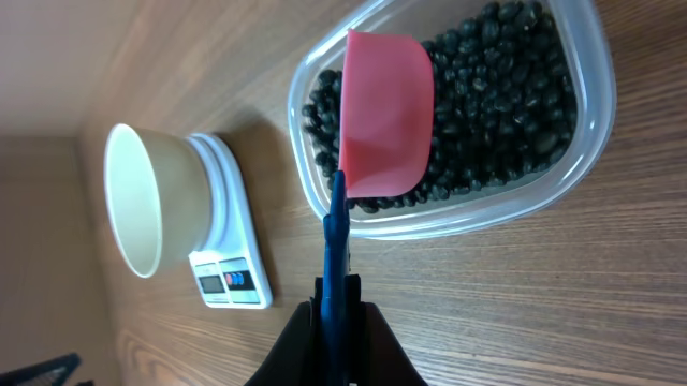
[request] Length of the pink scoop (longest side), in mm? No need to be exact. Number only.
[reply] 63
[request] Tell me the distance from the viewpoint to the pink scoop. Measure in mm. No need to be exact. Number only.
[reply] 133
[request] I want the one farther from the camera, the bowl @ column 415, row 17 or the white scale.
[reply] white scale
